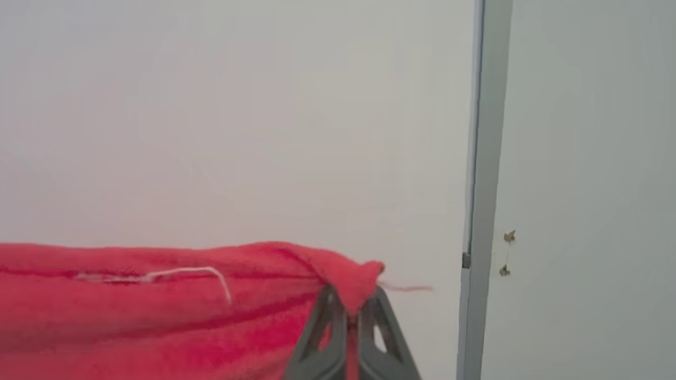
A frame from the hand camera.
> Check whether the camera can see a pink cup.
no
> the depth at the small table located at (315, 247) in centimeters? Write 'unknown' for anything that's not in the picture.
unknown
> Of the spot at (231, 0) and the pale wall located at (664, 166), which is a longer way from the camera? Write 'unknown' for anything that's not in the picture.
pale wall located at (664, 166)
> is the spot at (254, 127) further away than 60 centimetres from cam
no
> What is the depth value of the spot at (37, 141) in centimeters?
41
